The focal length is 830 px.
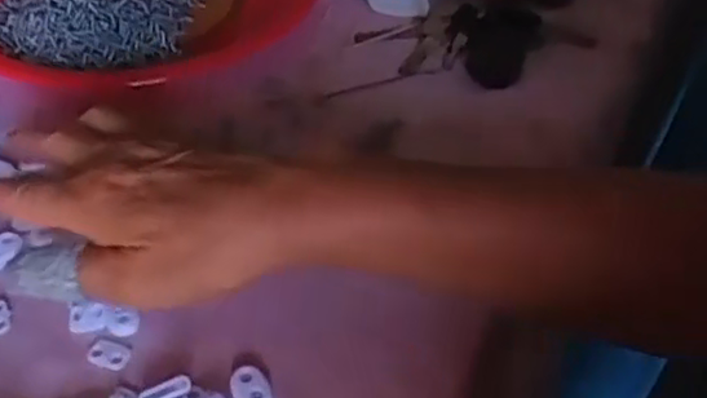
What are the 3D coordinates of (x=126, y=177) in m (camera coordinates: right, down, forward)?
(-0.095, -0.009, 0.340)

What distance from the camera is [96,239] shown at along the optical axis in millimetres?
339

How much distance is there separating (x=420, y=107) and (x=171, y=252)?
20.7 cm

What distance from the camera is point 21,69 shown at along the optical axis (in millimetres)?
470

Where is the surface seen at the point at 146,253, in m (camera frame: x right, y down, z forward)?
(-0.083, 0.022, 0.326)

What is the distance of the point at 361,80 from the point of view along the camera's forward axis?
0.502 metres

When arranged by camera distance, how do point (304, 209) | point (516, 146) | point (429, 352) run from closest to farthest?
point (304, 209), point (429, 352), point (516, 146)

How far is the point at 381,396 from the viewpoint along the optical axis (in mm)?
349

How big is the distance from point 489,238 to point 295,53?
227mm

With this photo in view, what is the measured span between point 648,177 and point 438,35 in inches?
9.11

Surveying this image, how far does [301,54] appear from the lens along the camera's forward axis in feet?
1.687

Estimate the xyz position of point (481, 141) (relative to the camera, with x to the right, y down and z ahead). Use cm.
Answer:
(7.0, -3.3, 46.6)

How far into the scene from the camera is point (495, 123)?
47.9 cm

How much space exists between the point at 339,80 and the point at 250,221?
0.197 m

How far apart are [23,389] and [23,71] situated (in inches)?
8.06

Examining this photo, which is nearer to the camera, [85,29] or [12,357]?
[12,357]

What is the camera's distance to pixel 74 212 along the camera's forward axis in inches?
13.45

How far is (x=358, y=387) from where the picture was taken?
0.351m

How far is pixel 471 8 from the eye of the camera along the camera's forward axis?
549mm

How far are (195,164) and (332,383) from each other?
10.8cm

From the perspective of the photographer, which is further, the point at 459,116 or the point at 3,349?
the point at 459,116

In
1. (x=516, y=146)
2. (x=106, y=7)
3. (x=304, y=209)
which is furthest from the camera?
(x=106, y=7)

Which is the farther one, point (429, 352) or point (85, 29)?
point (85, 29)
